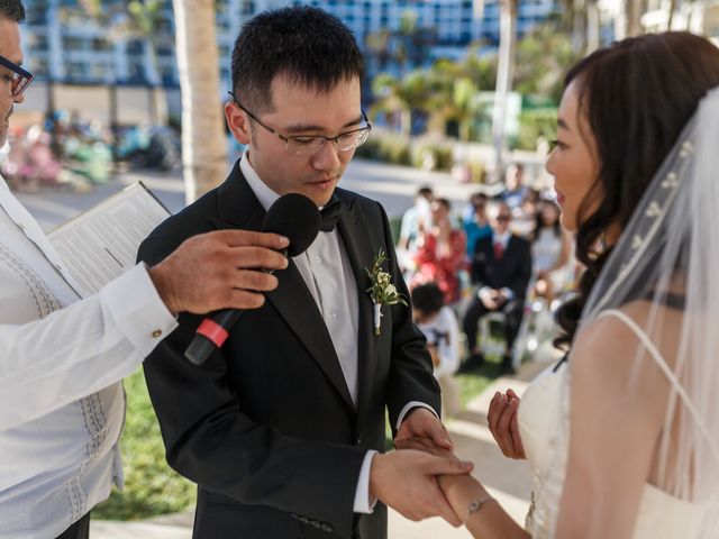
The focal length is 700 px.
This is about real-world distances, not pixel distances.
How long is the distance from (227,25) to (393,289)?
81465 millimetres

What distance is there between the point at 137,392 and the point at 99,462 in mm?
4645

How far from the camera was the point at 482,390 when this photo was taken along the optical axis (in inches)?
269

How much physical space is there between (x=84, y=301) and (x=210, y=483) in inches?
23.3

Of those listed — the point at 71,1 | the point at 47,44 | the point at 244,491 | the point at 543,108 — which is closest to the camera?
the point at 244,491

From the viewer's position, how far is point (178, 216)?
1.94 meters

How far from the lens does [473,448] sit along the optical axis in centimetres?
536

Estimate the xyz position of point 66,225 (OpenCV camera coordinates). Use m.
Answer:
(-0.90, -0.14, 2.15)

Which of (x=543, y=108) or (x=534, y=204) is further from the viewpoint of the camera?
(x=543, y=108)

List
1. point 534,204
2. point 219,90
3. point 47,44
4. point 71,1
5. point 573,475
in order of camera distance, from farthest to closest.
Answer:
point 47,44
point 71,1
point 534,204
point 219,90
point 573,475

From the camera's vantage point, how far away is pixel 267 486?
178 centimetres

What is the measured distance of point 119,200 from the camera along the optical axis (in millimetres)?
2219

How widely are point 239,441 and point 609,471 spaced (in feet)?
2.91

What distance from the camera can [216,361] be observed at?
1805 millimetres

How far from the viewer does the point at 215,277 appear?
1.40m

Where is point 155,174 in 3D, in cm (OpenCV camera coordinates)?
(-733, -341, 2528)

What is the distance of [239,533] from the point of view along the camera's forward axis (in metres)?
1.97

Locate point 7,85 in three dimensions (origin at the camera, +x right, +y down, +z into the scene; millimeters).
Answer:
(-906, -472, 1809)

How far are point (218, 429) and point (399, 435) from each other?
22.8 inches

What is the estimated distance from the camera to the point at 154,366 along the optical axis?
179 cm

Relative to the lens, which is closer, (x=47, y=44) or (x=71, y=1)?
(x=71, y=1)

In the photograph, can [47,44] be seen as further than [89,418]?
Yes

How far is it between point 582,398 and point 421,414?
30.9 inches
